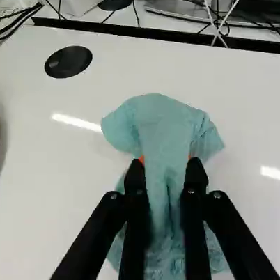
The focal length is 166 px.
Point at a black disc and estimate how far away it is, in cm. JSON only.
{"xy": [69, 61], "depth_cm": 30.4}
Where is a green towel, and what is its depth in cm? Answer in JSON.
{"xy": [163, 125], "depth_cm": 15.0}
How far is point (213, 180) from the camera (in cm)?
19.1
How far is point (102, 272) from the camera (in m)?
0.15
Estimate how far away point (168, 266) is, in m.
0.13
